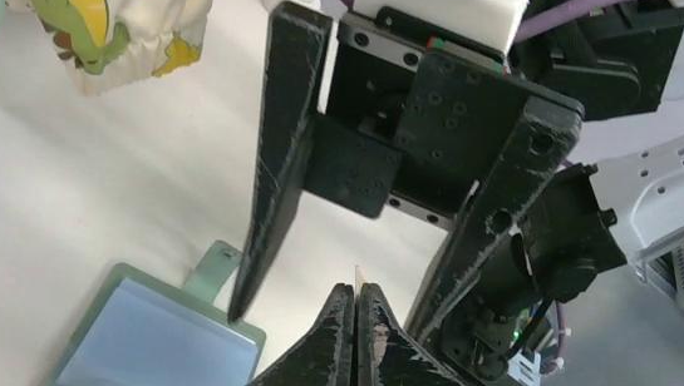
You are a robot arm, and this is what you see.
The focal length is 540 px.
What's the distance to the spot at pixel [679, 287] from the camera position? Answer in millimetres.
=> The spot at pixel [679, 287] sits about 746 millimetres away.
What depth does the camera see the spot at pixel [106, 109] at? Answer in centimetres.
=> Roughly 39.4 centimetres.
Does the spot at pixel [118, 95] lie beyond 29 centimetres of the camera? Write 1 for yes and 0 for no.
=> 1
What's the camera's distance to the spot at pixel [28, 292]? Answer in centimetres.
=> It's 29.6 centimetres away.
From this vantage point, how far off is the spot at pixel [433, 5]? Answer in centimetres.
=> 19.5 centimetres from the camera.
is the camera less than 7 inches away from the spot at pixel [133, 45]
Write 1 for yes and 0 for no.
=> 0
